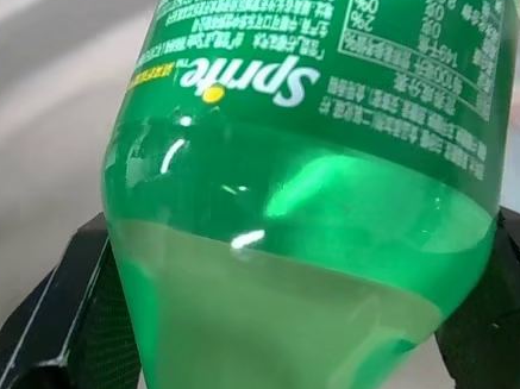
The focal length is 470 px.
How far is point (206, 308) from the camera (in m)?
0.06
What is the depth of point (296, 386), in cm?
6.2
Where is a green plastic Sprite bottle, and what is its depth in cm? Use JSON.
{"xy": [321, 126], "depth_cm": 5.3}
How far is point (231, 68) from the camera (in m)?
0.06
